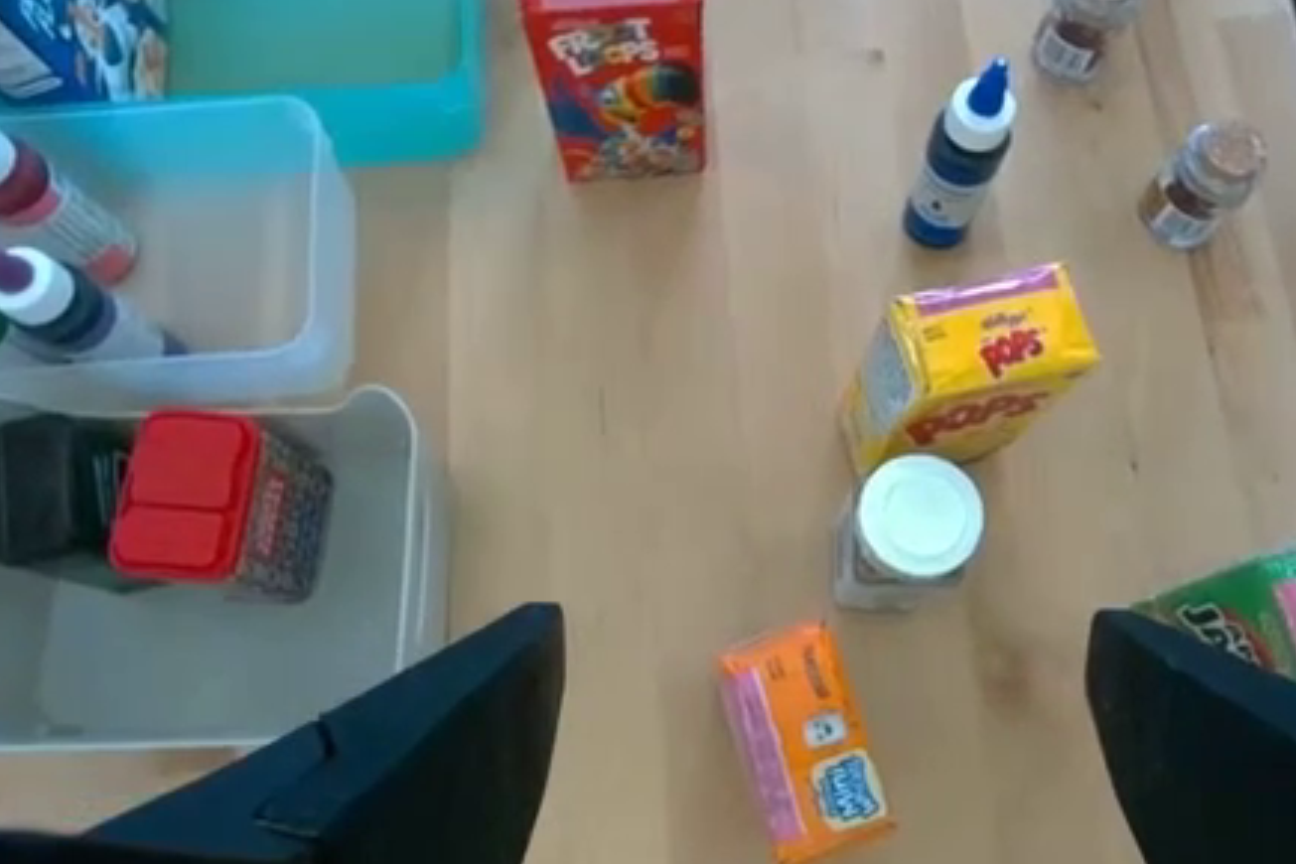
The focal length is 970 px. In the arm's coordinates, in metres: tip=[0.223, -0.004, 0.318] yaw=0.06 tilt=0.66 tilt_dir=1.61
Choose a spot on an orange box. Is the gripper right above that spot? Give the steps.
Orange box: at (793, 713)
Spot straight below the gripper: (755, 742)
Gap right in the picture ≈ 0.013 m
Gap up in the picture ≈ 0.008 m
Picture right, in the arm's axes = (cos(yaw), sin(yaw)) = (cos(0.06), sin(0.06)) = (0.998, 0.060)
Picture up, in the arm's axes = (-sin(yaw), cos(yaw)) = (-0.060, 0.998)
Move = gap right · picture right + gap up · picture up = 0.013 · (0.998, 0.060) + 0.008 · (-0.060, 0.998) = (0.012, 0.009) m
New position = tip + move = (0.223, -0.004) + (0.012, 0.009) = (0.235, 0.005) m
Distance to move = √(0.012² + 0.009²) = 0.015 m
Lined up (within 0.02 m)? 0.015 < 0.02, so yes
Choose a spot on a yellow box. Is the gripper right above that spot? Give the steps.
Yellow box: at (984, 347)
Spot straight below the gripper: (755, 742)
Gap right in the picture ≈ 0.082 m
Gap up in the picture ≈ 0.134 m
Picture right, in the arm's axes = (cos(yaw), sin(yaw)) = (cos(0.06), sin(0.06)) = (0.998, 0.060)
Picture up, in the arm's axes = (-sin(yaw), cos(yaw)) = (-0.060, 0.998)
Move = gap right · picture right + gap up · picture up = 0.082 · (0.998, 0.060) + 0.134 · (-0.060, 0.998) = (0.074, 0.139) m
New position = tip + move = (0.223, -0.004) + (0.074, 0.139) = (0.297, 0.135) m
Distance to move = √(0.074² + 0.139²) = 0.157 m
Lined up (within 0.02 m)? 0.157 ≥ 0.02, so no
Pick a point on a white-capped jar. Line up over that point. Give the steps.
White-capped jar: at (913, 516)
Spot straight below the gripper: (755, 742)
Gap right in the picture ≈ 0.058 m
Gap up in the picture ≈ 0.078 m
Picture right, in the arm's axes = (cos(yaw), sin(yaw)) = (cos(0.06), sin(0.06)) = (0.998, 0.060)
Picture up, in the arm's axes = (-sin(yaw), cos(yaw)) = (-0.060, 0.998)
Move = gap right · picture right + gap up · picture up = 0.058 · (0.998, 0.060) + 0.078 · (-0.060, 0.998) = (0.053, 0.081) m
New position = tip + move = (0.223, -0.004) + (0.053, 0.081) = (0.276, 0.077) m
Distance to move = √(0.053² + 0.081²) = 0.097 m
Lined up to begin with (within 0.02 m)? 0.097 ≥ 0.02, so no
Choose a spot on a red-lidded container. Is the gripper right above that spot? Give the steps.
Red-lidded container: at (224, 487)
Spot straight below the gripper: (755, 742)
Gap right in the picture ≈ -0.201 m
Gap up in the picture ≈ 0.094 m
Picture right, in the arm's axes = (cos(yaw), sin(yaw)) = (cos(0.06), sin(0.06)) = (0.998, 0.060)
Picture up, in the arm's axes = (-sin(yaw), cos(yaw)) = (-0.060, 0.998)
Move = gap right · picture right + gap up · picture up = -0.201 · (0.998, 0.060) + 0.094 · (-0.060, 0.998) = (-0.206, 0.082) m
New position = tip + move = (0.223, -0.004) + (-0.206, 0.082) = (0.017, 0.078) m
Distance to move = √((-0.206)² + 0.082²) = 0.222 m
Lined up (within 0.02 m)? 0.222 ≥ 0.02, so no
